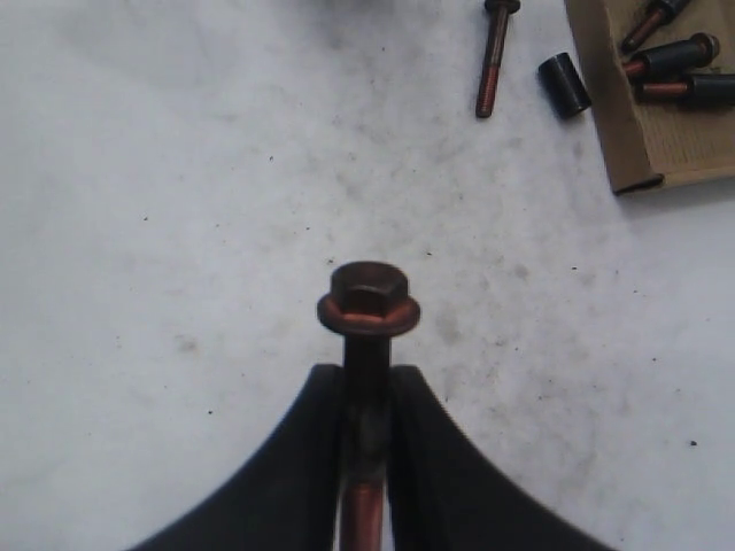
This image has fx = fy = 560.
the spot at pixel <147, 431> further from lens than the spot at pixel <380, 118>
no
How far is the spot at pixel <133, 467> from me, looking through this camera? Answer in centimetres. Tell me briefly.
Around 26.6 centimeters.
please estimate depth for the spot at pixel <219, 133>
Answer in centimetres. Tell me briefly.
I'd say 29.4 centimeters.
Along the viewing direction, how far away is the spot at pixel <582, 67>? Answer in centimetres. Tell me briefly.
Somewhere near 33.3 centimeters.
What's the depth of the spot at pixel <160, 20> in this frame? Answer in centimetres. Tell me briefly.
Estimated at 29.6 centimeters.
